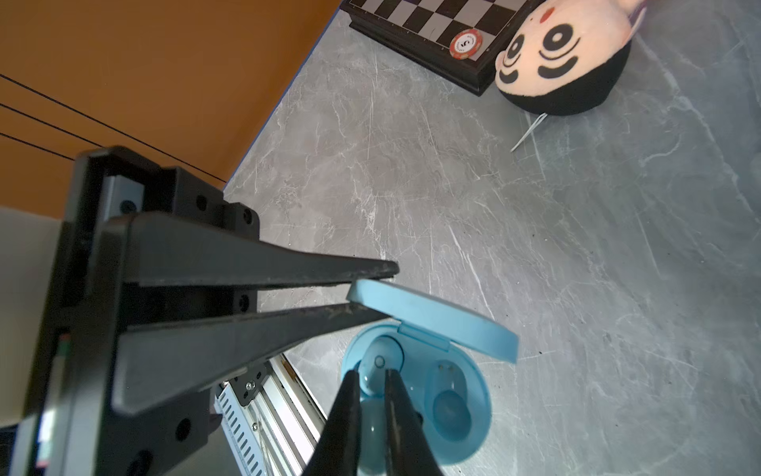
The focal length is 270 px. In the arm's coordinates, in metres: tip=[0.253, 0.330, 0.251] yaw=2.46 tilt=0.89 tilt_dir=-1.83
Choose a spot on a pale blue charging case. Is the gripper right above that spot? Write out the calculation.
Pale blue charging case: at (452, 437)
Going straight down, the gripper lands at: (377, 378)
Offset right in the image ≈ 0.024 m
Offset up in the image ≈ -0.018 m
Image right, in the arm's axes = (cos(yaw), sin(yaw)) = (cos(2.46), sin(2.46)) = (-0.777, 0.630)
Image up, in the arm's axes = (-sin(yaw), cos(yaw)) = (-0.630, -0.777)
Move = offset right × image right + offset up × image up = 0.024 × (-0.777, 0.630) + (-0.018) × (-0.630, -0.777) = (-0.007, 0.029) m
Goal = tip + move = (0.253, 0.330) + (-0.007, 0.029) = (0.246, 0.359) m
Distance to move = √((-0.007)² + 0.029²) = 0.030 m
Lined up (within 0.02 m)? 0.030 ≥ 0.02, so no
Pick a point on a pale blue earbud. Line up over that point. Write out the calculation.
Pale blue earbud: at (379, 357)
Going straight down, the gripper lands at: (377, 378)
Offset right in the image ≈ 0.000 m
Offset up in the image ≈ 0.006 m
Image right, in the arm's axes = (cos(yaw), sin(yaw)) = (cos(2.46), sin(2.46)) = (-0.777, 0.630)
Image up, in the arm's axes = (-sin(yaw), cos(yaw)) = (-0.630, -0.777)
Move = offset right × image right + offset up × image up = 0.000 × (-0.777, 0.630) + 0.006 × (-0.630, -0.777) = (-0.004, -0.005) m
Goal = tip + move = (0.253, 0.330) + (-0.004, -0.005) = (0.249, 0.325) m
Distance to move = √((-0.004)² + (-0.005)²) = 0.006 m
Lined up to begin with (within 0.02 m)? 0.006 < 0.02, so yes
